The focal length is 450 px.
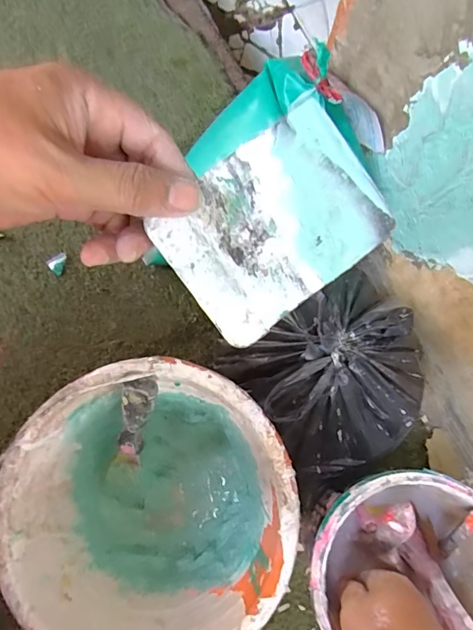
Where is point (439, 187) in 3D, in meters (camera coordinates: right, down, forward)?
(0.175, -0.110, 0.386)

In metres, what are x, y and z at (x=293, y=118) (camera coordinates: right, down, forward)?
(0.028, -0.096, 0.219)

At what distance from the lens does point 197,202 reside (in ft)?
0.671

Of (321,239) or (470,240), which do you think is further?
(470,240)

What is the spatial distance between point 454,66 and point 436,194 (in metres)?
0.108

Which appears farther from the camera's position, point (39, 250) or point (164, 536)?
point (39, 250)

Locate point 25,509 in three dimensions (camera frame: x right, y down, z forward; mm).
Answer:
(-181, 168, 384)

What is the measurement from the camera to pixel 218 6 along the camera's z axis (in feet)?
2.415

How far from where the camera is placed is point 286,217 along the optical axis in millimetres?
220

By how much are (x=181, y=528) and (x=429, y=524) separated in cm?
26.1

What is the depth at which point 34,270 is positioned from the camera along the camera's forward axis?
1.830 ft

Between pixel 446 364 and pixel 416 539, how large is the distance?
0.606 feet

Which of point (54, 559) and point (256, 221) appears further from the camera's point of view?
point (54, 559)

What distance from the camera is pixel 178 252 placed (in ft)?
0.700

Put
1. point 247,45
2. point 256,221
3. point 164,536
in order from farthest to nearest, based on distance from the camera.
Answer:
point 247,45 > point 164,536 > point 256,221

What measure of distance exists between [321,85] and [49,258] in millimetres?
375

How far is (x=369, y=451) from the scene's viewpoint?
16.48 inches

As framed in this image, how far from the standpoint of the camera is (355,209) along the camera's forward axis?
0.737 ft

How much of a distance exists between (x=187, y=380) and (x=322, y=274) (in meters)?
0.205

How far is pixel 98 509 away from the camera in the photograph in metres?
0.483

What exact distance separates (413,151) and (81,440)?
1.360 ft

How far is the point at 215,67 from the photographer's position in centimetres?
62.0

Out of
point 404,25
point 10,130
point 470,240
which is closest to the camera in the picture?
point 10,130
